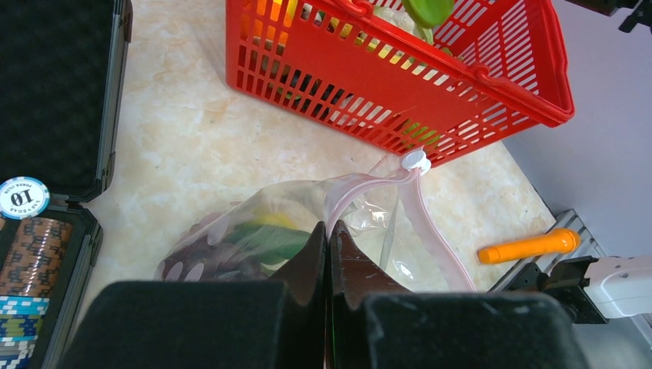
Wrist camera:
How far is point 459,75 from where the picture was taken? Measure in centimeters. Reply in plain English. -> From where the picture was taken, point 459,75 is about 36.5 cm away.
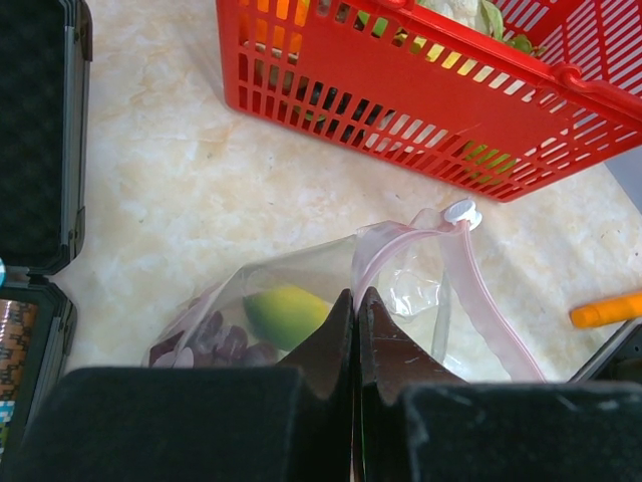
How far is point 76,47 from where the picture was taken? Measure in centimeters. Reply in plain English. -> From where the picture was taken, point 76,47 is about 31.0 cm away.
